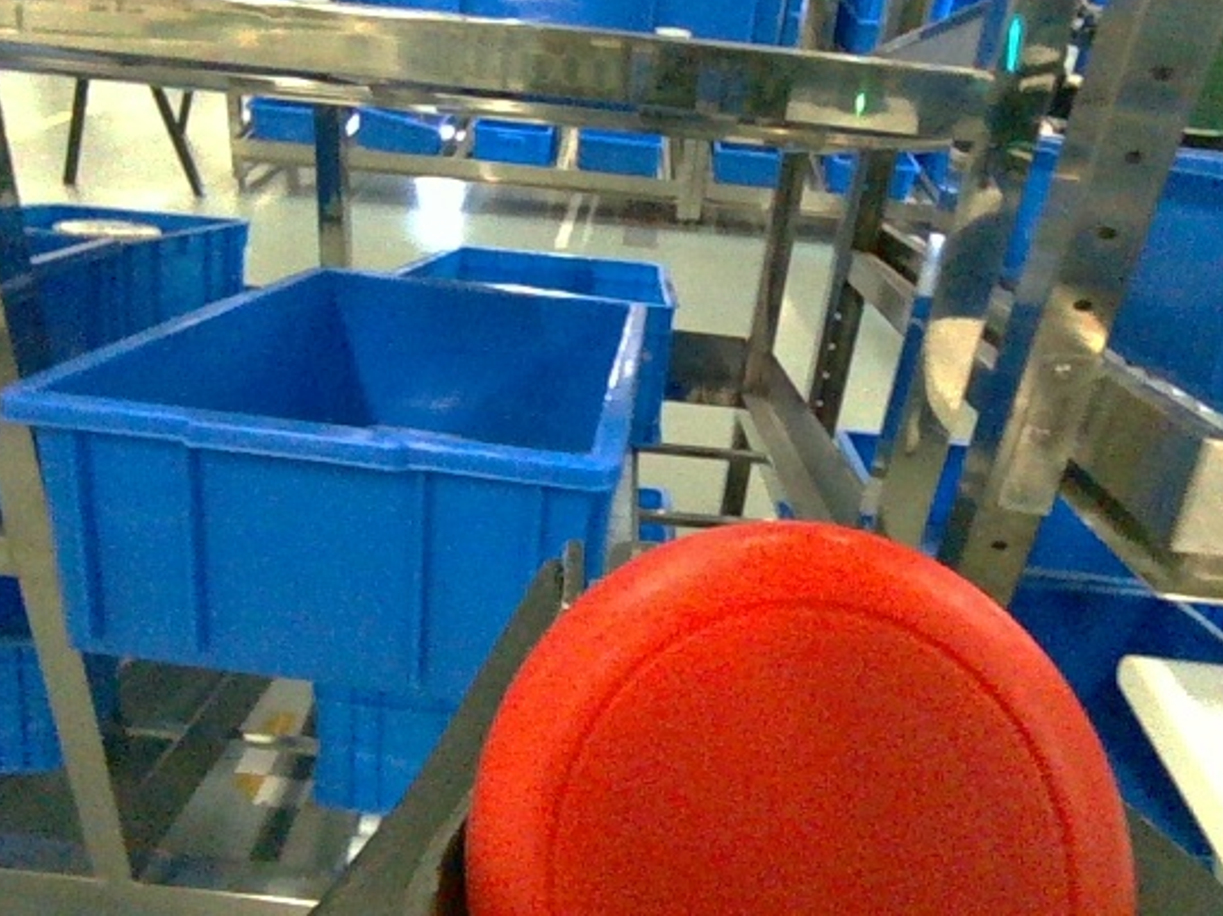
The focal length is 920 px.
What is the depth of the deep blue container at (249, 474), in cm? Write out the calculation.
Actual size ≈ 31.9 cm
Endpoints: (40, 451), (607, 515)
Size in the image = √((607 - 40)² + (515 - 451)²) = 571 px
Distance = focal length · actual size / size in the image = 920 · 31.9 / 571 = 51.4 cm
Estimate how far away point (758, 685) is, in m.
0.063
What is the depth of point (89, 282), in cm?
95.4
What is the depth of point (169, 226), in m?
1.340
